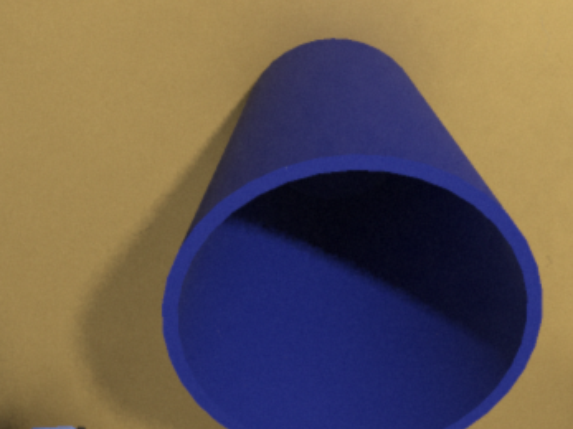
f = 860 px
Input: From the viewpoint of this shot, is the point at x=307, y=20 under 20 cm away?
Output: No
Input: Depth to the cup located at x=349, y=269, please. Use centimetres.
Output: 23.2 cm
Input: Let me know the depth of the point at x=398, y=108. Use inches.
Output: 7.1 in
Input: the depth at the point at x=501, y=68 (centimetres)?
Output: 24.2 cm
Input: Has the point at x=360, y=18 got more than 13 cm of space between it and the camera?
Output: Yes
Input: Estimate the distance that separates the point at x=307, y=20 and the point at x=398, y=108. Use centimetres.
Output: 6.6 cm
